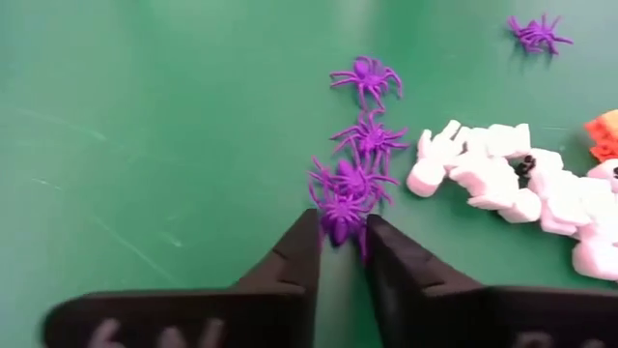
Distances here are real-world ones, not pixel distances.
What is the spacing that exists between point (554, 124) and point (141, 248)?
0.181 meters

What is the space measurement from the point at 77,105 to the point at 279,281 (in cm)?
12.9

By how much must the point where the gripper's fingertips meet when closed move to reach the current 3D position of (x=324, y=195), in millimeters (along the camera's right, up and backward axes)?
(-5, 11, -11)

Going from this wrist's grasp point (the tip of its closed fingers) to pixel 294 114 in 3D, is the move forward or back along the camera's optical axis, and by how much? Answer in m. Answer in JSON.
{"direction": "forward", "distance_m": 0.029}

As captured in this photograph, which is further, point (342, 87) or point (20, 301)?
point (342, 87)

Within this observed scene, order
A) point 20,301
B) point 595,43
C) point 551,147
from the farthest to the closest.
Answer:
point 595,43 > point 551,147 > point 20,301

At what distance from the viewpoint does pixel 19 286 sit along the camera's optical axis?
0.325 feet

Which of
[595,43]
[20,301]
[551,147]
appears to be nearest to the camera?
[20,301]

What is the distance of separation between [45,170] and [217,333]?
124 millimetres

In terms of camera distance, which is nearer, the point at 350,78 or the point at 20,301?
the point at 20,301

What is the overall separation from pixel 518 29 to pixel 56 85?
0.236 m

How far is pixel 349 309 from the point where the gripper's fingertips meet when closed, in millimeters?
26

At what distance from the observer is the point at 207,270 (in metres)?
0.105

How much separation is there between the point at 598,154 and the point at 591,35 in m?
0.089

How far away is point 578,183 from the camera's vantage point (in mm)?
112

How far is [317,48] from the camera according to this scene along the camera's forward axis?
159 millimetres

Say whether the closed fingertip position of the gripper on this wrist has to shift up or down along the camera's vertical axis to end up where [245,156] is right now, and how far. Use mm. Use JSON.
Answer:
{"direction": "up", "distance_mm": 26}

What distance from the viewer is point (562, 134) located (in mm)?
140

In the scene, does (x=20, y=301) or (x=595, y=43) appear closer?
(x=20, y=301)

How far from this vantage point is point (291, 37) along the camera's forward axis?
16.2cm

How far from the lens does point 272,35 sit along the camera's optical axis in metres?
0.162

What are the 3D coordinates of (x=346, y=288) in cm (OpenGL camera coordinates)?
(1.2, -3.8, -10.5)

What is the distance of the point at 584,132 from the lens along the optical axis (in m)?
0.141

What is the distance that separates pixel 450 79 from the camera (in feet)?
0.503

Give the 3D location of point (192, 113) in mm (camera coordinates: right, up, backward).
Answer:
(-51, 27, -135)

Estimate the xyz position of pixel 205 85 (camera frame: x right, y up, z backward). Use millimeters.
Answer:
(-48, 41, -143)

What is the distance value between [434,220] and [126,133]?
12.8 centimetres
